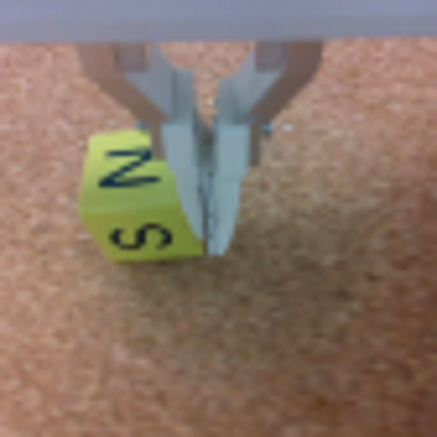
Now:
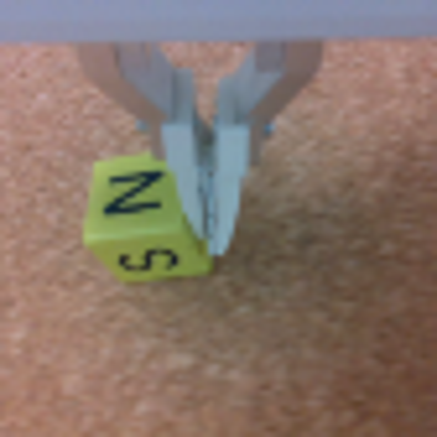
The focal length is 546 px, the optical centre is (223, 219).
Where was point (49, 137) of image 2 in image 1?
out of view
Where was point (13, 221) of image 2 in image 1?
out of view
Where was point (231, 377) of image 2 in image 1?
out of view
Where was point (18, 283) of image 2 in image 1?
out of view
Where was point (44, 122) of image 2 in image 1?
out of view
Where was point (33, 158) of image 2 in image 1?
out of view
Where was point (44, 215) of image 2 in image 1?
out of view
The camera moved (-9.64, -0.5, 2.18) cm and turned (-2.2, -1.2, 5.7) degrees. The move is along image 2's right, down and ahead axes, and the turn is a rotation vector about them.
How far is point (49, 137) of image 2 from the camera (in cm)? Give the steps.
Same point in image 1: out of view, so can't triangulate
Depth ≈ 25.3 cm
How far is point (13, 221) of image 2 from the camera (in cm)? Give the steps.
Same point in image 1: out of view, so can't triangulate
Depth ≈ 23.2 cm
